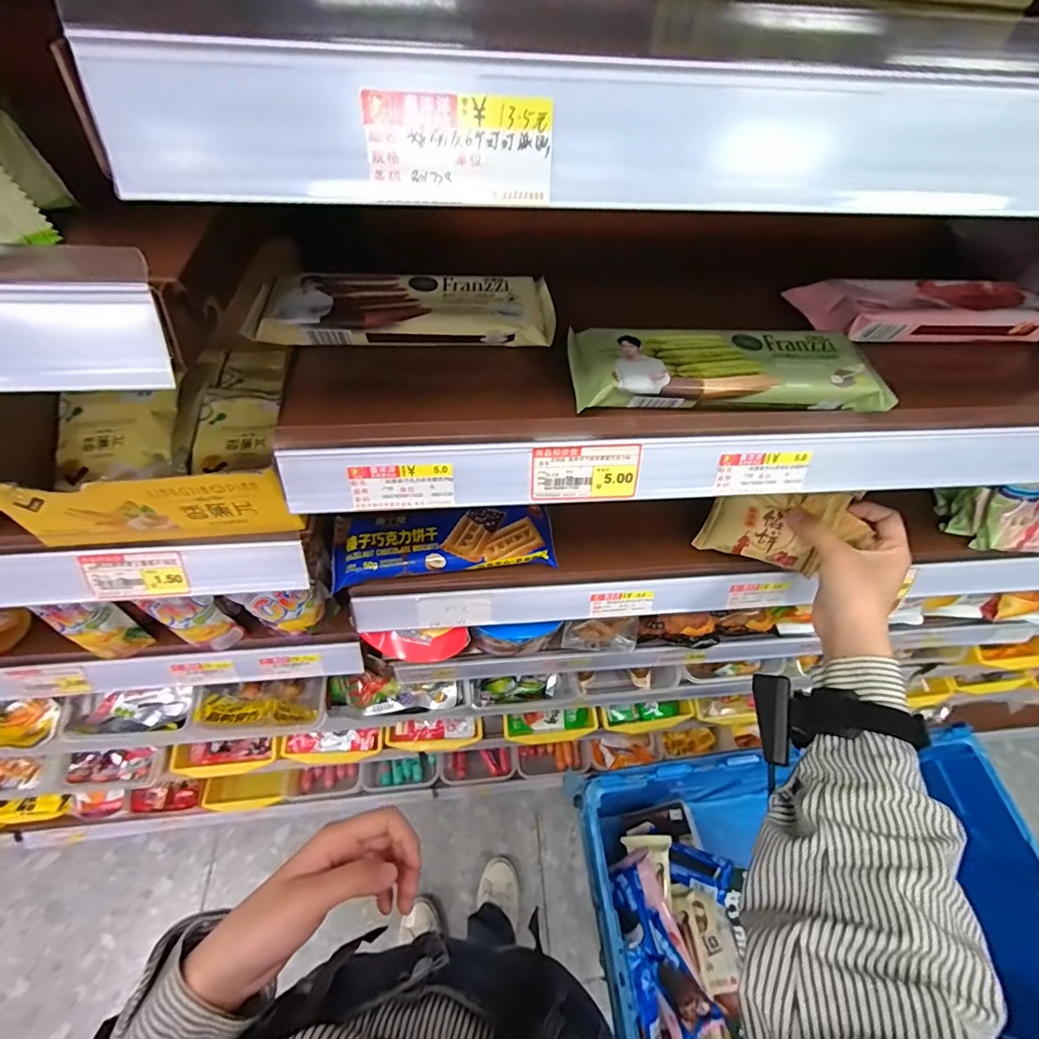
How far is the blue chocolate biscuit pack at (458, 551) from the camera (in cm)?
46.6
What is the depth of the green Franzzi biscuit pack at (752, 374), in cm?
32.5
